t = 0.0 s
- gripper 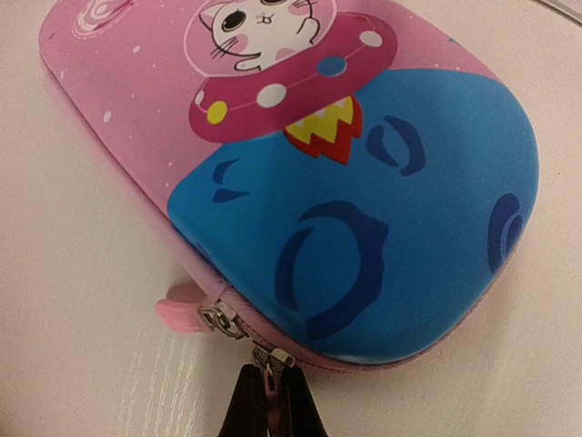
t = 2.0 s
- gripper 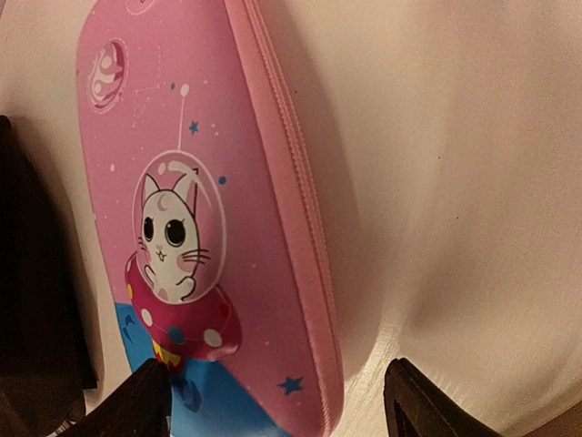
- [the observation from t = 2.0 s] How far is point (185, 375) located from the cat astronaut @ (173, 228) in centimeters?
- 4.8 centimetres
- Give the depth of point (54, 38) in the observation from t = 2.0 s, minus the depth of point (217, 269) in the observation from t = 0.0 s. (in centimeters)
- 13.0 centimetres
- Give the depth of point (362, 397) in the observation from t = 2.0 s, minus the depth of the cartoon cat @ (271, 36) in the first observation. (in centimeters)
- 3.3 centimetres
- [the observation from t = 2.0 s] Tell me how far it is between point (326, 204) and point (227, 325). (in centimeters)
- 5.3 centimetres
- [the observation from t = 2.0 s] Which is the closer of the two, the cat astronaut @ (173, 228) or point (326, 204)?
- The cat astronaut @ (173, 228)
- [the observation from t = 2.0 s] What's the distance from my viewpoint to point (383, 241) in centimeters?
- 10.2 centimetres
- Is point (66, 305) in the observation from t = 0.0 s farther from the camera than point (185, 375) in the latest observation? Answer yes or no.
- Yes
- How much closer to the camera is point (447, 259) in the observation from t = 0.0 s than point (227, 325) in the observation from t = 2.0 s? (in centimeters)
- 2.2 centimetres
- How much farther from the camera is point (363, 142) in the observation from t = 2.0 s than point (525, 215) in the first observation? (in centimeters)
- 3.9 centimetres
